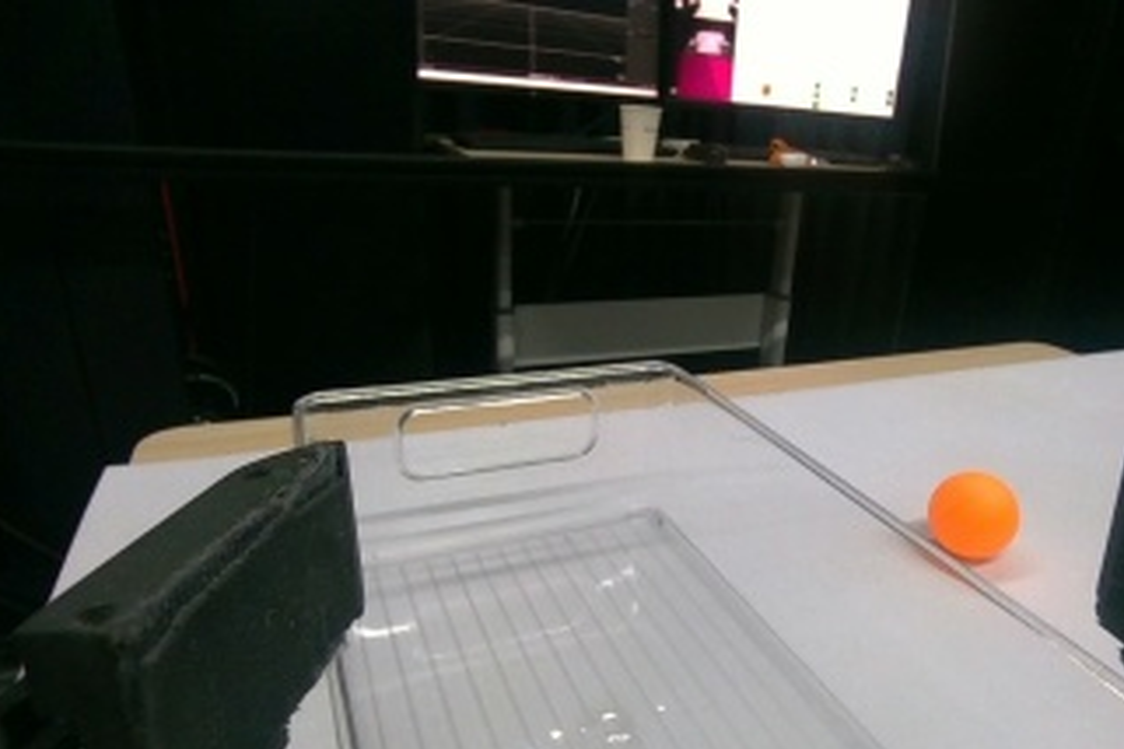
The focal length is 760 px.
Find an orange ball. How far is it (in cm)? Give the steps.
Position in the image: (975, 498)
Opposite edges: (929, 518), (1017, 518)
Apparent size = 1017 − 929 = 88 px
Actual size ≈ 3.9 cm
Distance from the camera = focal length × actual size / apparent size = 760 × 3.9 / 88 = 33.7 cm
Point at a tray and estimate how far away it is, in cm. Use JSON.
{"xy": [674, 652], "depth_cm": 28.6}
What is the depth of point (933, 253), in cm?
163.2
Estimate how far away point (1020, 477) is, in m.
0.448
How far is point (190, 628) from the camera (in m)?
0.059
